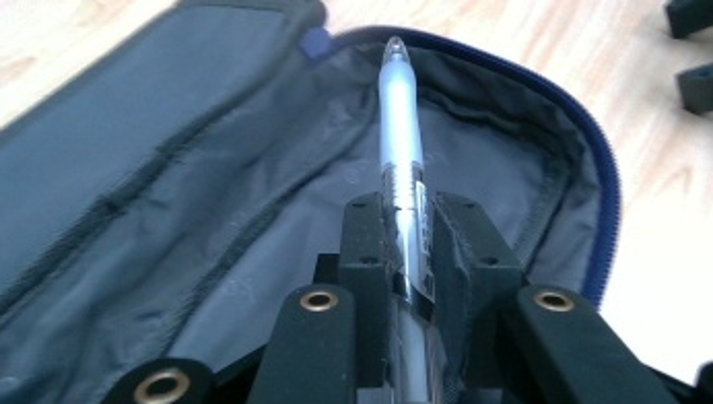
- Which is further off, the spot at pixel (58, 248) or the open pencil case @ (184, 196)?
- The open pencil case @ (184, 196)
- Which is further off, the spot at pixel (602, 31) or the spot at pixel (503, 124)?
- The spot at pixel (602, 31)
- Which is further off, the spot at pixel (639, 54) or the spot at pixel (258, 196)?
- The spot at pixel (639, 54)
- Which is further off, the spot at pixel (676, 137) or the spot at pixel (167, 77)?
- The spot at pixel (676, 137)
